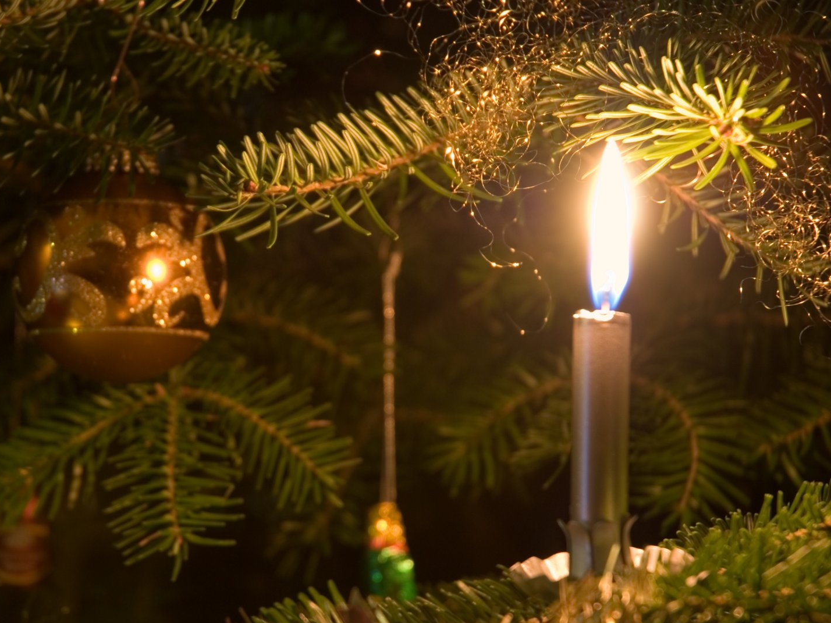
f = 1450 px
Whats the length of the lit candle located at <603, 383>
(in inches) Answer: 3.8 inches
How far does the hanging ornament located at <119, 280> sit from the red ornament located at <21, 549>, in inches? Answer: 5.8 inches
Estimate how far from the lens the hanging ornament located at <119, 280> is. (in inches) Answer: 15.5 inches
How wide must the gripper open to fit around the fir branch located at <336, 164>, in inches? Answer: 1.1 inches
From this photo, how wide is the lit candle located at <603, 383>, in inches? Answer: 0.5 inches
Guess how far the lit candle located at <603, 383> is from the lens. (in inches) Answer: 12.7 inches
